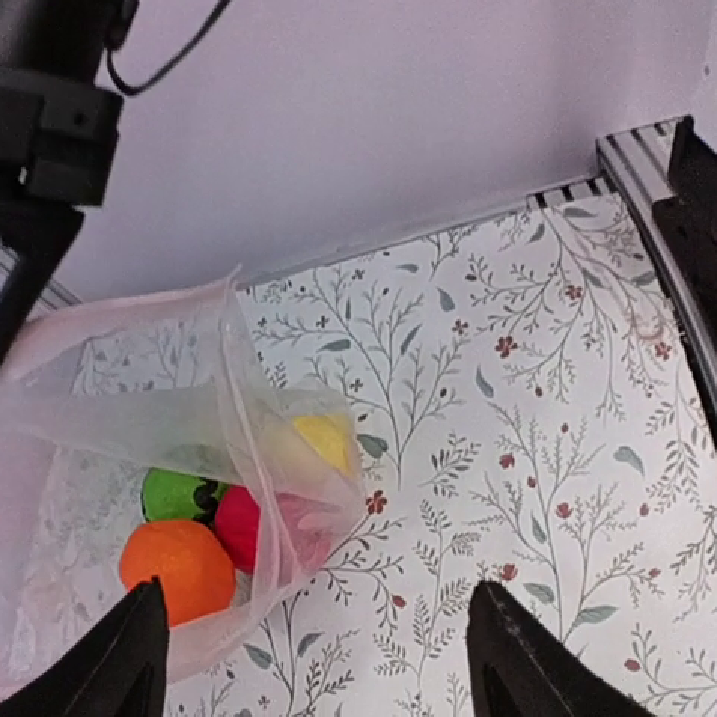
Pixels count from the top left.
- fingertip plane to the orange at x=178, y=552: 13.8 cm
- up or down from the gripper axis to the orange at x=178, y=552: Down
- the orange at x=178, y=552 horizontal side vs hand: Left
